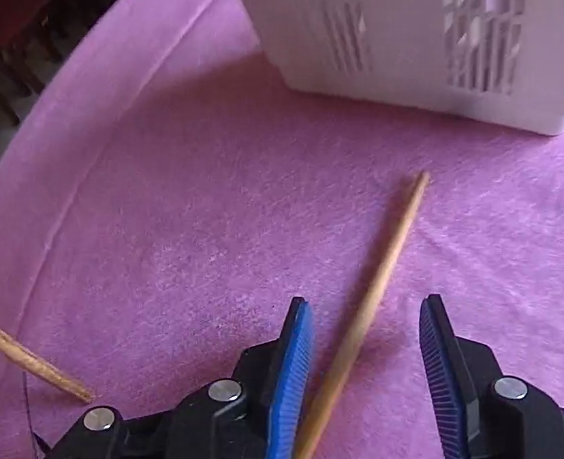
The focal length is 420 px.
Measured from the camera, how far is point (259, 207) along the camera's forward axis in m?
0.171

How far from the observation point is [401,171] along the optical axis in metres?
0.156

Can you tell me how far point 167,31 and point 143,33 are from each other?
0.025 metres

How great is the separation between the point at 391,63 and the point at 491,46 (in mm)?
40

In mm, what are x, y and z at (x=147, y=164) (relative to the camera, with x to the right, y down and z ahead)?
(-69, -32, 205)

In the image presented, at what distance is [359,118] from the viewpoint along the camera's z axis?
0.174 m

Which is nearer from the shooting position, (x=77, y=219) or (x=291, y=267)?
(x=291, y=267)

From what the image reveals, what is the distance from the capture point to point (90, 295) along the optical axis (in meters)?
0.182

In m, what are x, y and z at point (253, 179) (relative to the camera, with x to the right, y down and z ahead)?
(-0.013, -0.021, 0.178)

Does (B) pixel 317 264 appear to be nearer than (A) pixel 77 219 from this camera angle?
Yes

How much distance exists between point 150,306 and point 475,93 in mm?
153

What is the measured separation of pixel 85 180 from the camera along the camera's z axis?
8.60 inches

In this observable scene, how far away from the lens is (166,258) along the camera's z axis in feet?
0.577

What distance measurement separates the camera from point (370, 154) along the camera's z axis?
164mm

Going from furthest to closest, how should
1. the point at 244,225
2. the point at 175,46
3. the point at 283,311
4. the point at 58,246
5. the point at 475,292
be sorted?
1. the point at 175,46
2. the point at 58,246
3. the point at 244,225
4. the point at 283,311
5. the point at 475,292

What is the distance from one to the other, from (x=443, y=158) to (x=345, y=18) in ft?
0.216

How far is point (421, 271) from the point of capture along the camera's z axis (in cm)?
13.7
